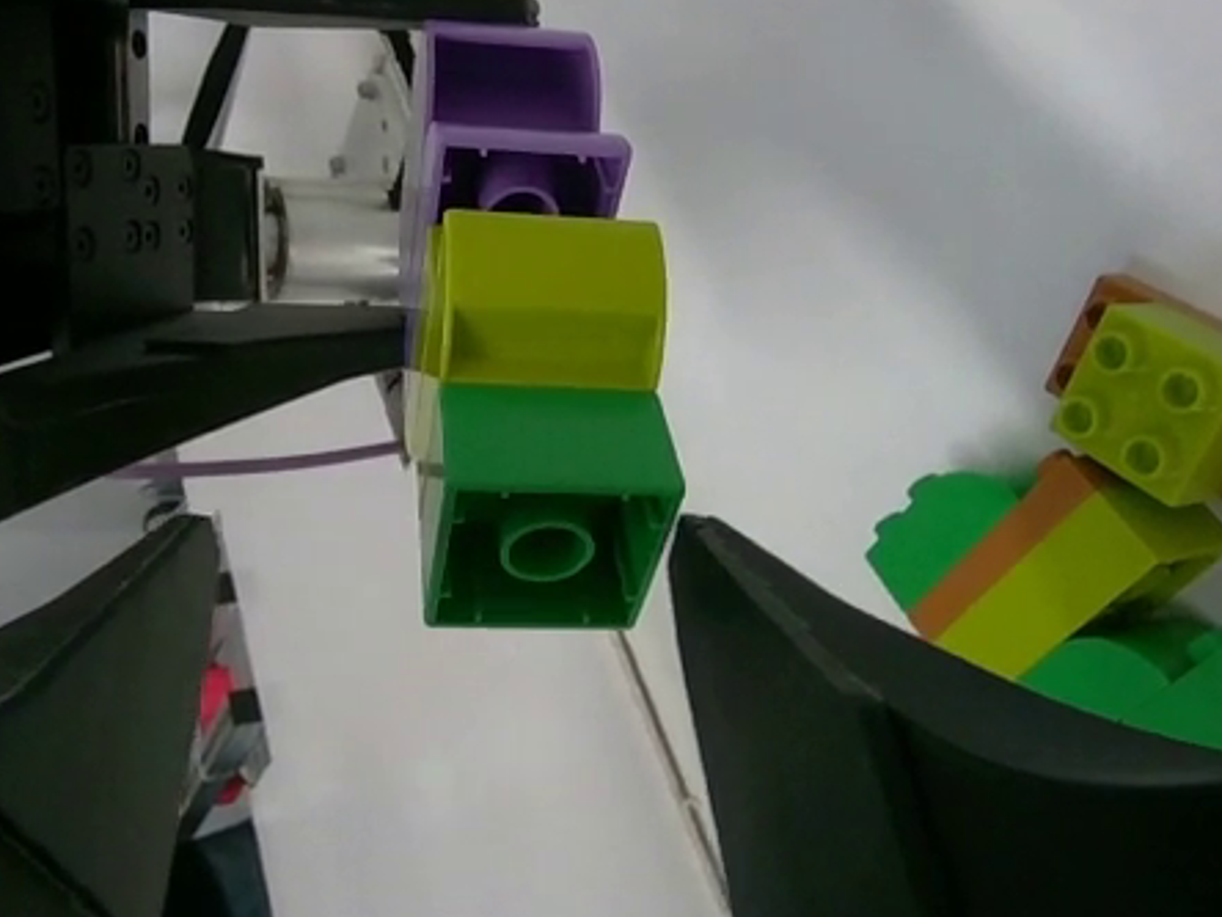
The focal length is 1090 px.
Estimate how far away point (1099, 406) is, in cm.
23.0
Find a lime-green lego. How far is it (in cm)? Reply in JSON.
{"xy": [1168, 400], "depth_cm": 21.9}
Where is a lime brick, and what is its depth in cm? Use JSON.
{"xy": [538, 298], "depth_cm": 15.0}
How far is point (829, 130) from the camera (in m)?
0.332
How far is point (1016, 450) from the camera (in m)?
0.281
